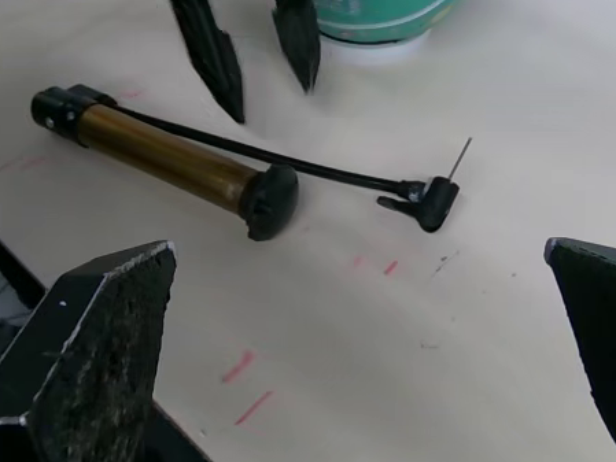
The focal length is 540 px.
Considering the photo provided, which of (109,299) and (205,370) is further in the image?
(205,370)

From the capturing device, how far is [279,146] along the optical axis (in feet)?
1.174

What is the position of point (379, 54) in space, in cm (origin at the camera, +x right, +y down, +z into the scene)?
(5.6, -13.8, 41.7)

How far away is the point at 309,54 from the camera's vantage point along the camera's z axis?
1.066 feet

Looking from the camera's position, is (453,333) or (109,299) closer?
(109,299)

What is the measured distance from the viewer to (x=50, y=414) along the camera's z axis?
0.192 feet

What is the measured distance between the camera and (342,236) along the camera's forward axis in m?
0.316

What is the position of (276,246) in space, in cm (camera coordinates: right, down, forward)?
(-1.8, 0.9, 31.2)

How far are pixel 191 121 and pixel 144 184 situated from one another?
0.201 feet

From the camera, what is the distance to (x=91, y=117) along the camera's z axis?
0.340m

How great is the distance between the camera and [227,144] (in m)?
0.355

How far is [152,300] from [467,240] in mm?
255

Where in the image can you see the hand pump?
[168,161]

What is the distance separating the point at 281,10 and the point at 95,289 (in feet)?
0.915

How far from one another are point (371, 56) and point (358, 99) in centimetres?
5.0

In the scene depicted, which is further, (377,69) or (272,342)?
(377,69)

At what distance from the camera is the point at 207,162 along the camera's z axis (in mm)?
319

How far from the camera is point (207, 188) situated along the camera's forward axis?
316 millimetres
